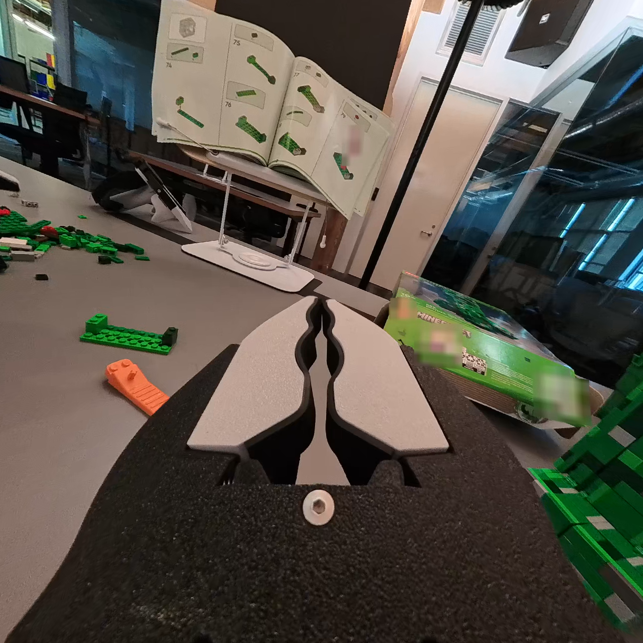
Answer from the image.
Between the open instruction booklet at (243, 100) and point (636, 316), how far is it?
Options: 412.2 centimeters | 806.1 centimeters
412.2 centimeters
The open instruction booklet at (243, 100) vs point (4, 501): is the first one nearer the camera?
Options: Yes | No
No
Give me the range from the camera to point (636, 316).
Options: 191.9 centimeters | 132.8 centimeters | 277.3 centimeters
277.3 centimeters
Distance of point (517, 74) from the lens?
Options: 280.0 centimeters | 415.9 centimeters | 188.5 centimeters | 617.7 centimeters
280.0 centimeters
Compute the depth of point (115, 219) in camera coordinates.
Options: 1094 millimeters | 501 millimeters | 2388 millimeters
501 millimeters
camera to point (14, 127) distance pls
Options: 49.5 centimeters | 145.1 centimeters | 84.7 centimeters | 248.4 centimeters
248.4 centimeters
